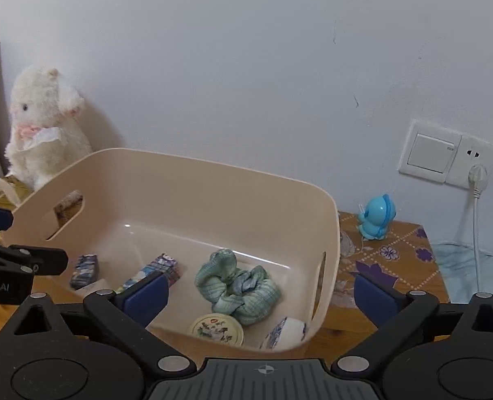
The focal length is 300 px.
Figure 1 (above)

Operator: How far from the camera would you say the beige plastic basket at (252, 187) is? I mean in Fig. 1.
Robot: 0.334 m
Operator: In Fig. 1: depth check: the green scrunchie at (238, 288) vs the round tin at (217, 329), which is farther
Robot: The green scrunchie
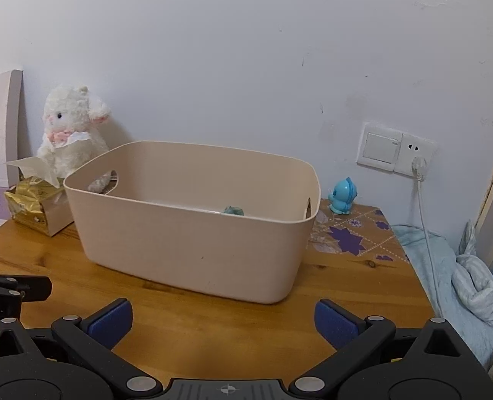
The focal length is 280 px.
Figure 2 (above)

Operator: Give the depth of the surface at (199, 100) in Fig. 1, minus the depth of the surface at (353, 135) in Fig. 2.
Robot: -0.098 m
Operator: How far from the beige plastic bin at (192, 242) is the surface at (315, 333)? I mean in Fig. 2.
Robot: 0.163 m
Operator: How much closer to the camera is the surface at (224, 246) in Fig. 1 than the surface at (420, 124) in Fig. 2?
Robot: 0.117 m
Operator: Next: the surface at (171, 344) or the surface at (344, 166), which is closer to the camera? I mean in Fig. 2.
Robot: The surface at (171, 344)
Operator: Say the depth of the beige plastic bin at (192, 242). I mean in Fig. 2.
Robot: 0.265 m
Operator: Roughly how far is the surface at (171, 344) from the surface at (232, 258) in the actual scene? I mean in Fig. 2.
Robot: 0.105 m
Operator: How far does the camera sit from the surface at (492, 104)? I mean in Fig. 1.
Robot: 0.336 m
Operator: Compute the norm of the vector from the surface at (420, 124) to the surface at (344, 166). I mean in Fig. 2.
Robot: 0.197 m
